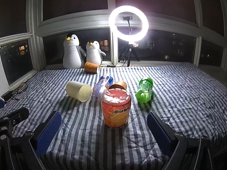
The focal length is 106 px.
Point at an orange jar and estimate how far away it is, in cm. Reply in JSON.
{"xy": [116, 107], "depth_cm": 25.0}
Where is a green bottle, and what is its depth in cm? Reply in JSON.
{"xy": [144, 89], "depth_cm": 37.5}
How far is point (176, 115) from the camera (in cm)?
29.9
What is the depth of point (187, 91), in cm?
40.5
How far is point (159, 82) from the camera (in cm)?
52.5
